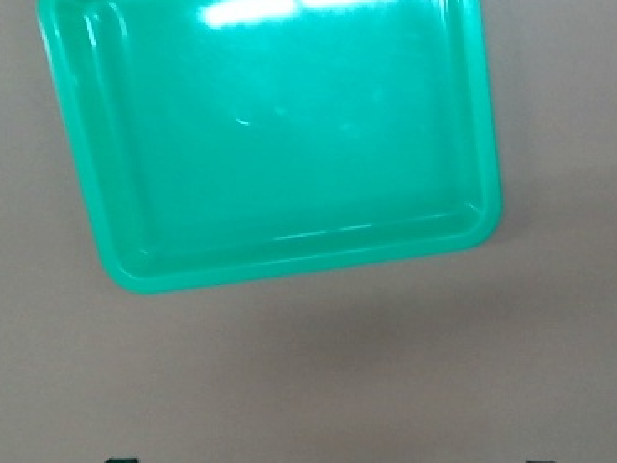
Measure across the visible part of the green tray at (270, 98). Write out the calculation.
Real size ≈ 33.4 cm
Edge pixels: (68, 135), (487, 69)
Apparent size = sqrt((487 - 68)^2 + (135 - 69)^2) = 424 px
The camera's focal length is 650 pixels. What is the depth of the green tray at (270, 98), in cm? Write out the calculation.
Distance = focal length * real size / apparent size = 650 * 33.4 / 424 = 51.2 cm
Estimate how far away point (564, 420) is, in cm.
59.2
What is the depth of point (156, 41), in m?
0.522
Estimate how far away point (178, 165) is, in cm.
54.5
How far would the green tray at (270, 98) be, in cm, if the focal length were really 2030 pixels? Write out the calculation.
Distance = focal length * real size / apparent size = 2030 * 33.4 / 424 = 159.9 cm
